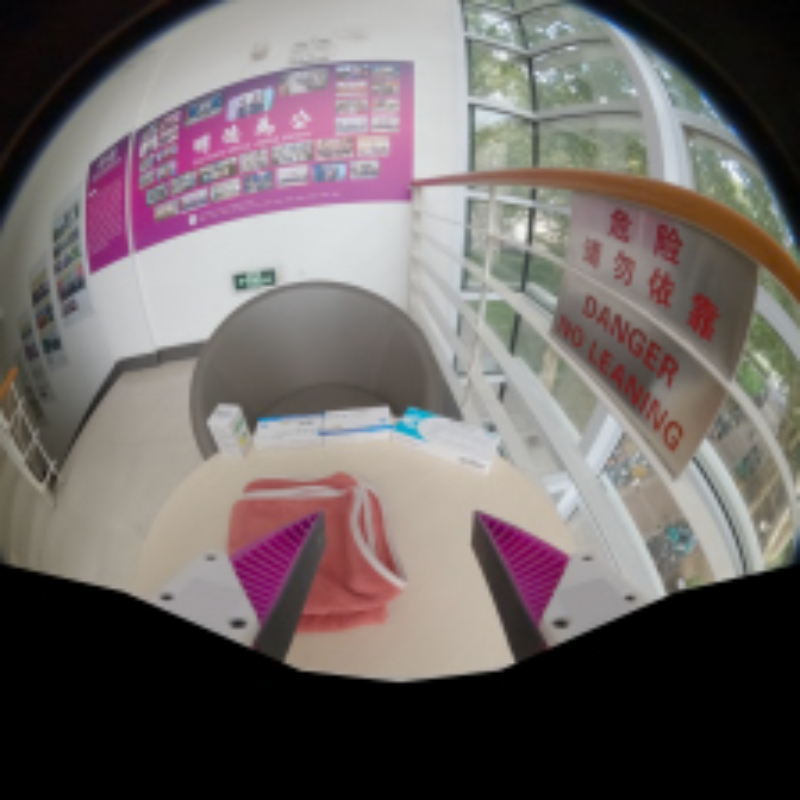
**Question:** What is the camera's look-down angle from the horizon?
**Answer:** 37 deg

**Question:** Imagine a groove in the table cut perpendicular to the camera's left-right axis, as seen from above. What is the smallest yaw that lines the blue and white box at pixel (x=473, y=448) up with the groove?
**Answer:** 64 deg

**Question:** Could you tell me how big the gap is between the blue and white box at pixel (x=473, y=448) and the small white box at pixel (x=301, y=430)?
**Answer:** 108 mm

